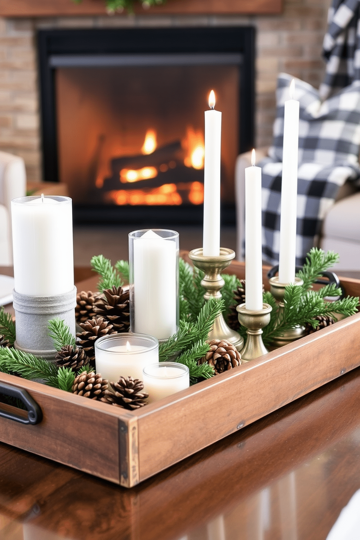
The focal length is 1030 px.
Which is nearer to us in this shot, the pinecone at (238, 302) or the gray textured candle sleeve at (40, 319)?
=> gray textured candle sleeve
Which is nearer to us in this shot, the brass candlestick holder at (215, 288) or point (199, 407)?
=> point (199, 407)
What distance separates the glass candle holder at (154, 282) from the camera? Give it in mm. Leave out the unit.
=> 1371
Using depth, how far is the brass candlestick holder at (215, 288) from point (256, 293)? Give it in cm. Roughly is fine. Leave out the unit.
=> 8
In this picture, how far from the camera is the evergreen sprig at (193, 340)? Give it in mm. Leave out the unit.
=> 1379
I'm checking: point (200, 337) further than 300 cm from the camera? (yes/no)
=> no
